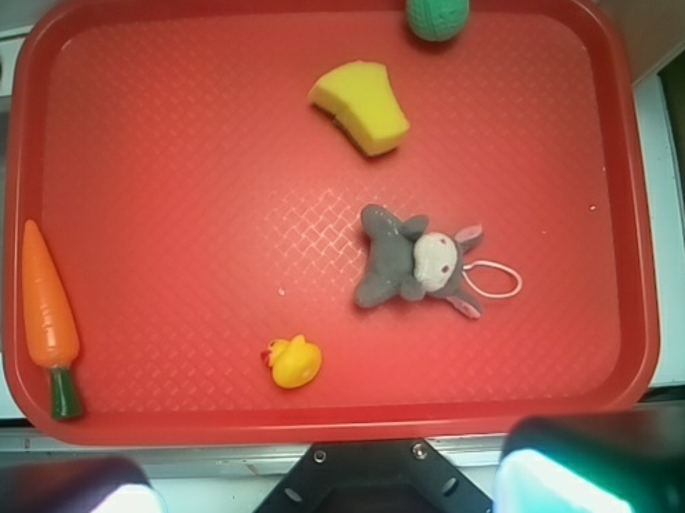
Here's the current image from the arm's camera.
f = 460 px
measured distance the yellow rubber duck at column 292, row 360 to the green ball at column 437, row 8 - 9 inches
the orange carrot at column 50, row 313 camera range - 11 inches
Distance (the red tray at column 167, row 193, the yellow sponge wedge at column 361, row 109) - 5 inches
the red tray at column 167, row 193 depth estimate - 11 inches
